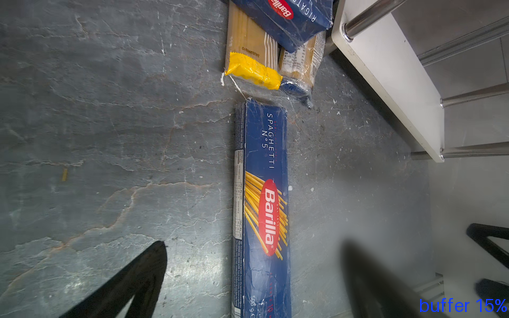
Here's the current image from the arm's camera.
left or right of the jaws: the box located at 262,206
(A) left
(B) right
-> B
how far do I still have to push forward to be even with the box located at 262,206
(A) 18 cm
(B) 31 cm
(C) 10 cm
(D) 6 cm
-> C
